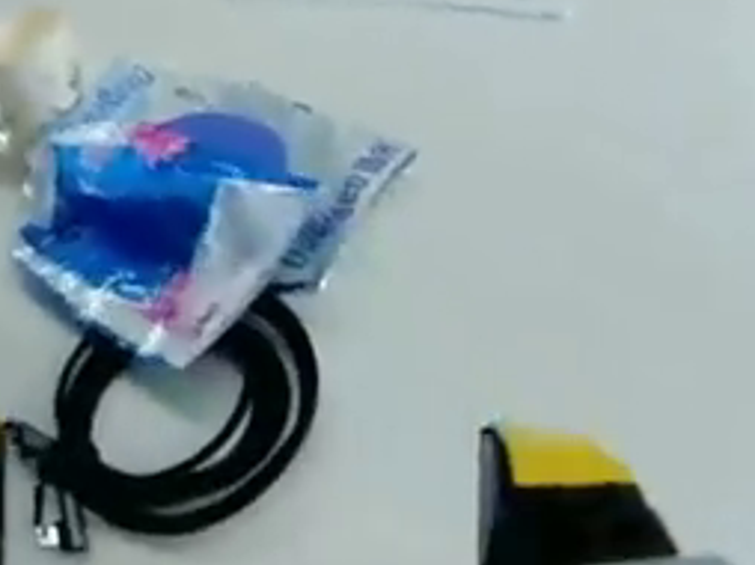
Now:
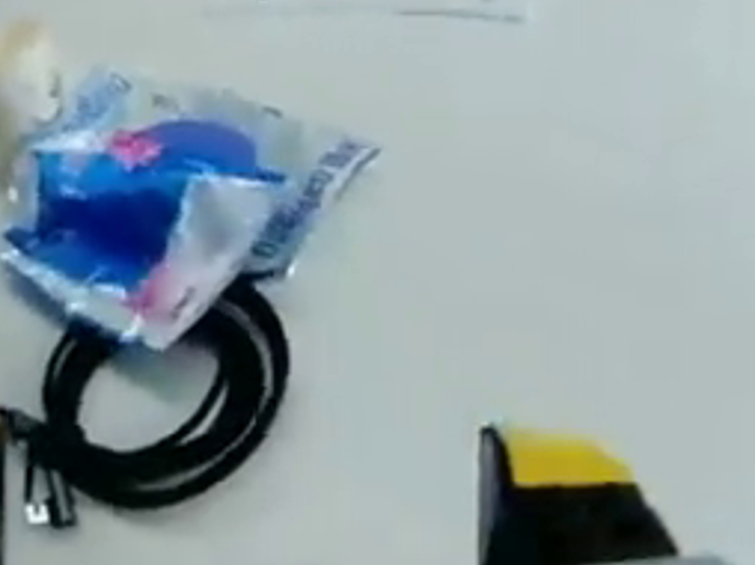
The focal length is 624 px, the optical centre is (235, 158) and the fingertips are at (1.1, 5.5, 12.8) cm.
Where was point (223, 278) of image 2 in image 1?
[250, 290]
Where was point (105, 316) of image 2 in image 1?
[123, 325]
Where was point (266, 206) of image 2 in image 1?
[297, 213]
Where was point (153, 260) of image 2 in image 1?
[176, 268]
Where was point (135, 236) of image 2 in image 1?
[158, 241]
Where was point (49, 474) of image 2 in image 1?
[60, 495]
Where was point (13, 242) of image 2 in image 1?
[27, 239]
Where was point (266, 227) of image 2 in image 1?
[296, 234]
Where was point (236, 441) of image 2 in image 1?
[260, 464]
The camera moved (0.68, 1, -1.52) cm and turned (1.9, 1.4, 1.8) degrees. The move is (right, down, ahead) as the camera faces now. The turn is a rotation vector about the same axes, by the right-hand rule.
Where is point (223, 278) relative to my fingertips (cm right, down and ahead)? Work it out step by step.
Same point in image 1: (250, 290)
Lens distortion: small
Corrected for the turn = (250, 290) rotated by (-1.9, -1.4, -1.8) degrees = (239, 311)
Parallax in y = 311 - 278 = 33 px
Pixels from centre = 311 - 158 = 153 px
Depth = (focal length · move down - pixels from centre · move ahead) / parallax = (624 · 1 - 153 · (-1.52)) / 33 = (624 - (-232.56)) / 33 = 856.56 / 33 = 26.0 cm
Right of the camera = (x - centre x) · depth / focal length = (223 - 235) · 26.0 / 624 = -0.5 cm
Down from the camera = (y - centre y) · depth / focal length = (278 - 158) · 26.0 / 624 = 5.0 cm
From the fingertips = (right, down, depth) - fingertips = (-0.5, 5.0, 26.0) - (1.1, 5.5, 12.8) = (-1.6, -0.5, 13.2) cm
Between the fingers? no
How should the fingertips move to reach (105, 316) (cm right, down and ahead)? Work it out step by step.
Same point in image 1: (123, 325)
Lens distortion: small
Corrected for the turn = (123, 325) rotated by (-1.9, -1.4, -1.8) degrees = (112, 352)
Parallax in y = 352 - 316 = 36 px
Pixels from centre = 352 - 158 = 194 px
Depth = (focal length · move down - pixels from centre · move ahead) / parallax = (624 · 1 - 194 · (-1.52)) / 36 = (624 - (-294.88)) / 36 = 918.88 / 36 = 25.5 cm
Right of the camera ≈ -5.5 cm
Down from the camera ≈ 6.7 cm
From the fingertips = (right, down, depth) - fingertips = (-5.5, 6.7, 25.5) - (1.1, 5.5, 12.8) = (-6.6, 1.2, 12.7) cm
Between the fingers? no
